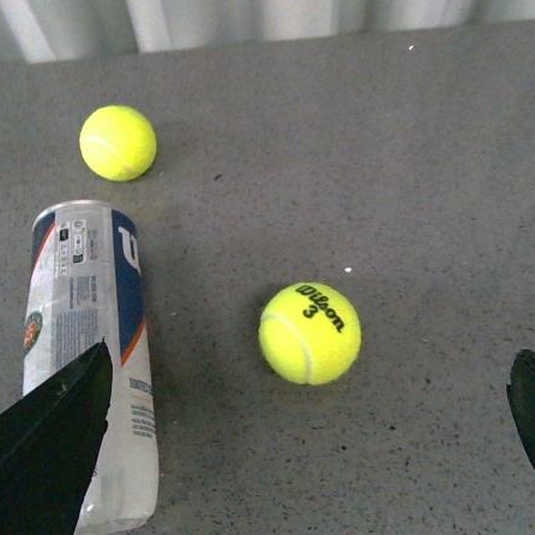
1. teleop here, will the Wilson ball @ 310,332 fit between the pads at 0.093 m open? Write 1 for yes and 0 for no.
1
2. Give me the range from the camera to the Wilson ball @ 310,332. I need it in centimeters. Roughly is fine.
30 cm
